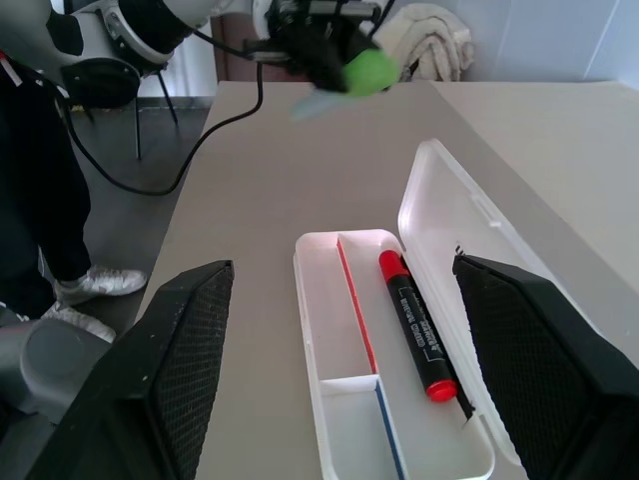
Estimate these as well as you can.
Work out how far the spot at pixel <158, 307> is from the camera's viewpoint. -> approx. 72 millimeters
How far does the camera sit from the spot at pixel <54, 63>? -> approx. 318 millimeters
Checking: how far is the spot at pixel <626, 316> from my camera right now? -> approx. 299 millimeters
